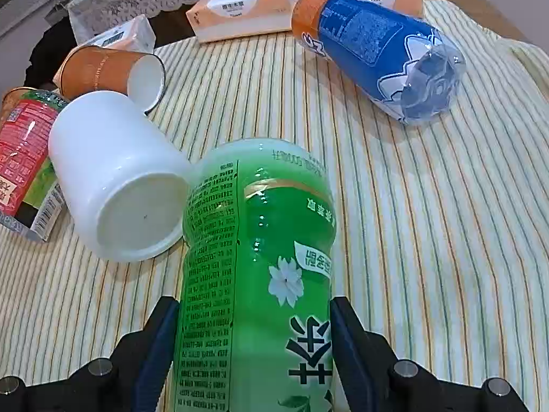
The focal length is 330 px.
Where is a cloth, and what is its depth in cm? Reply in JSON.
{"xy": [489, 246], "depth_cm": 14.1}
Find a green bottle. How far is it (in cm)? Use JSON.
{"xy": [254, 360], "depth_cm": 9.1}
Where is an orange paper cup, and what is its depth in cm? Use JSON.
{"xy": [91, 68], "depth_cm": 24.6}
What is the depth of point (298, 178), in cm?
12.4
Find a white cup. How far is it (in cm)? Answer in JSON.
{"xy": [123, 178], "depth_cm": 14.3}
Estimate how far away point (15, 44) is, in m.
1.469
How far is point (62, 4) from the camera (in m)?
1.290
